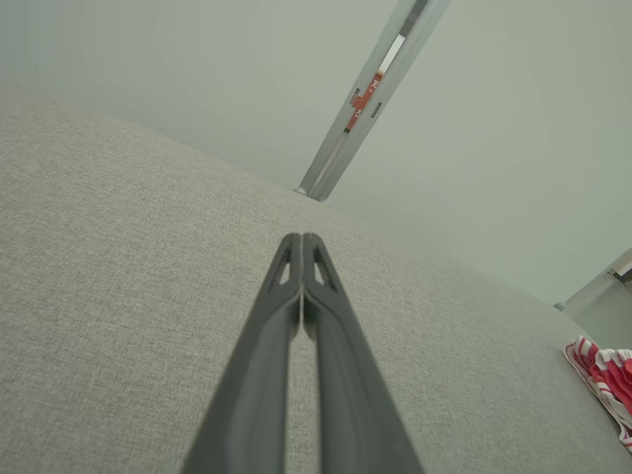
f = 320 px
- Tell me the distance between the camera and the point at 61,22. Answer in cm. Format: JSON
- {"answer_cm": 54.0}
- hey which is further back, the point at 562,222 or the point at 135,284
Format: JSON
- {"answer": "point at 562,222"}
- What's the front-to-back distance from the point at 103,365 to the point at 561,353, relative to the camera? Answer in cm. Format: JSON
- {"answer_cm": 30.4}
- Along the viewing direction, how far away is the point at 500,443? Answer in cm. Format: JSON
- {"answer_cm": 27.1}
